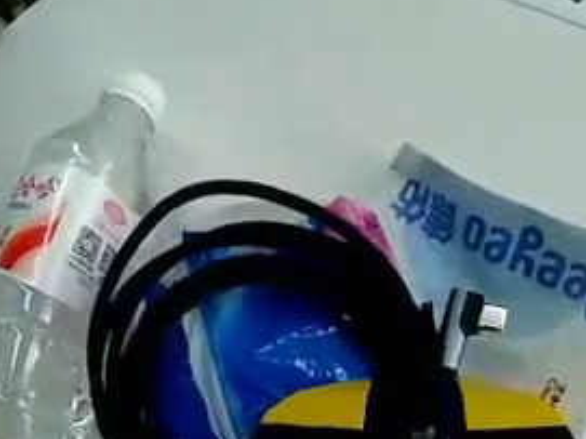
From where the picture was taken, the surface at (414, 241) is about 15.9 centimeters away.
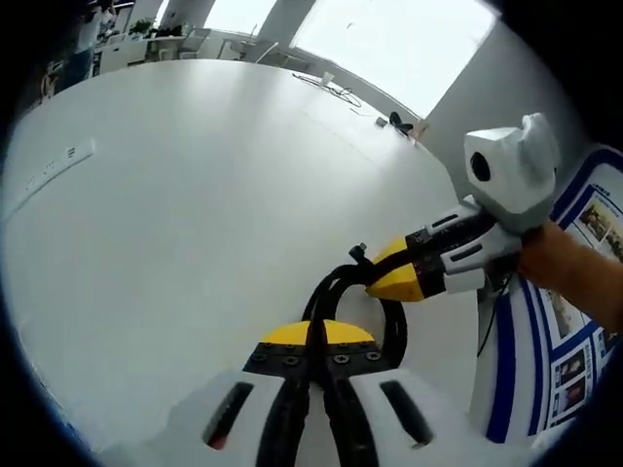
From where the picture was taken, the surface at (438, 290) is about 13.0 centimeters away.
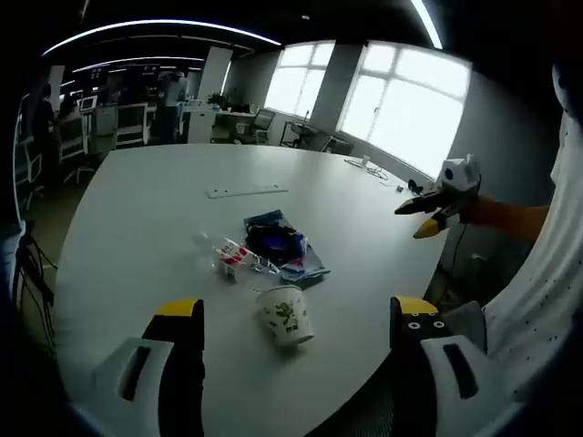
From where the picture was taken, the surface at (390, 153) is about 232.7 centimeters away.
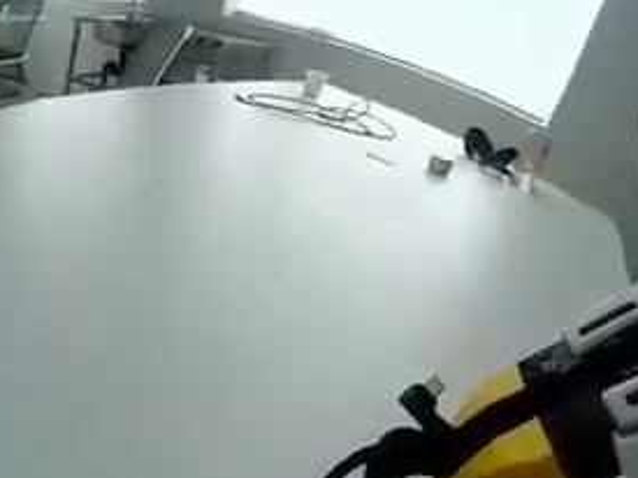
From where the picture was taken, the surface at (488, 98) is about 198.2 centimeters away.
